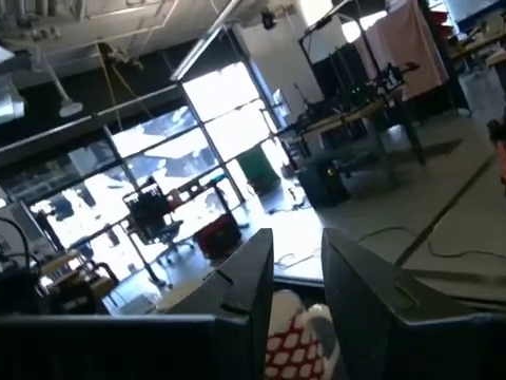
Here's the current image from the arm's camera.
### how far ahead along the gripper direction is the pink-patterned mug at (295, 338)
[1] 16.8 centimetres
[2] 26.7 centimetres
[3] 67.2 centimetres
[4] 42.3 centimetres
1

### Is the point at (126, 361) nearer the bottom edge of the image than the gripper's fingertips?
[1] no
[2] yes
2

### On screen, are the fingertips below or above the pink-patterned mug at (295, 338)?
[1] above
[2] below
1

